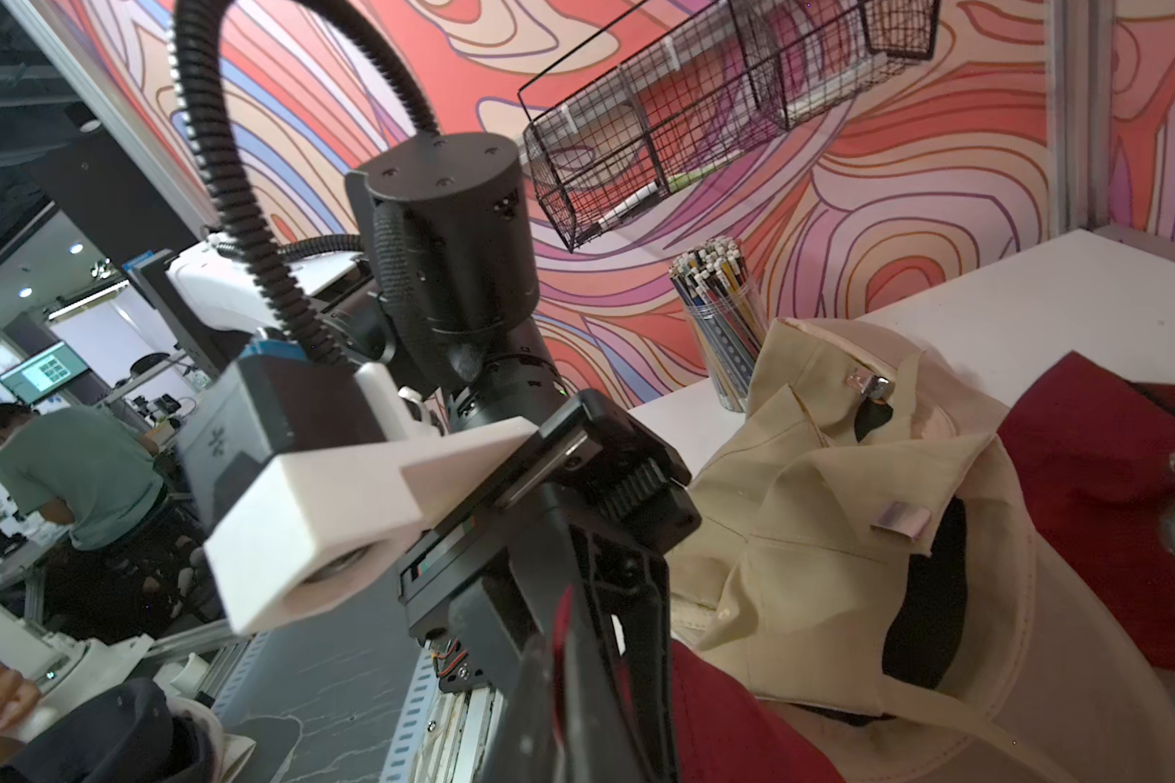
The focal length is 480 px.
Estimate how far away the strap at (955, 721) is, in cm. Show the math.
True size ≈ 9.8 cm
Opposite edges: (880, 685), (1078, 780)
Size in the image = √((1078 − 880)² + (780 − 685)²) = 220 px
Depth = focal length × true size ÷ size in the image = 480 × 9.8 ÷ 220 = 21.4 cm
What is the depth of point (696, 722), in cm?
13.0
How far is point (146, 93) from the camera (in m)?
0.622
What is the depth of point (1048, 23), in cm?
50.4
